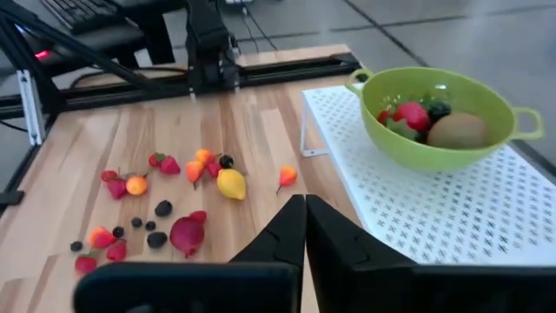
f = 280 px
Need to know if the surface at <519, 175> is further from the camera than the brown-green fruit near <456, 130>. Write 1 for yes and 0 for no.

1

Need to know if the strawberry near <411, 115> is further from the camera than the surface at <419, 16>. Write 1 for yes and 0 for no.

0

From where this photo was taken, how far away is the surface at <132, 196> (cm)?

47.6

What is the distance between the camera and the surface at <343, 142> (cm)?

35.8

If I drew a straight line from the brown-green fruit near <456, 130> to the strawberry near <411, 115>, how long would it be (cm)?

4.4

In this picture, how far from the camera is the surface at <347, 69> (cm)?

73.1

